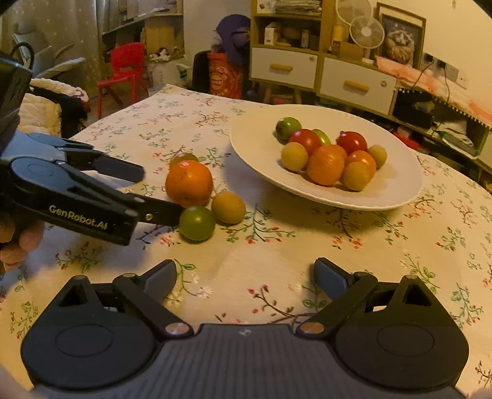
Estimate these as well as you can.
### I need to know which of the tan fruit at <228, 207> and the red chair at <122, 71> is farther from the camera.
the red chair

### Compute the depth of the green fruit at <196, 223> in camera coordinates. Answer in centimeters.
16.2 cm

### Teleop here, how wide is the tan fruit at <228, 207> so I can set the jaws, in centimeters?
2.9 cm

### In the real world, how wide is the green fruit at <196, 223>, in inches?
1.0 in

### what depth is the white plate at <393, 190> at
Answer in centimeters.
17.5 cm

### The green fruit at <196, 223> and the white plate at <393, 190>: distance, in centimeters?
17.1 cm

